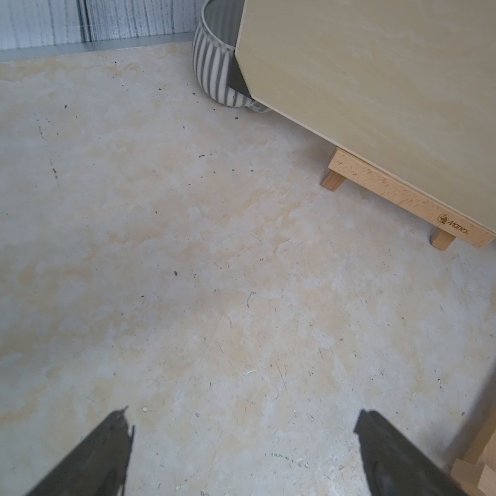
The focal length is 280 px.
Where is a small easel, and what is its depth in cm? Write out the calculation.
Location: (457, 226)
Edge pixels: (328, 165), (481, 247)
Apparent size = sqrt((481 - 328)^2 + (247 - 165)^2) = 174 px
Physical size ≈ 18.3 cm
Depth = focal length * physical size / apparent size = 280 * 18.3 / 174 = 29.4 cm
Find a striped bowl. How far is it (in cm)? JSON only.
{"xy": [209, 78], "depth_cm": 30.6}
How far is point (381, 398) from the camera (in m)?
0.27
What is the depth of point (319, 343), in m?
0.28
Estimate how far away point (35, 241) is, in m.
0.26
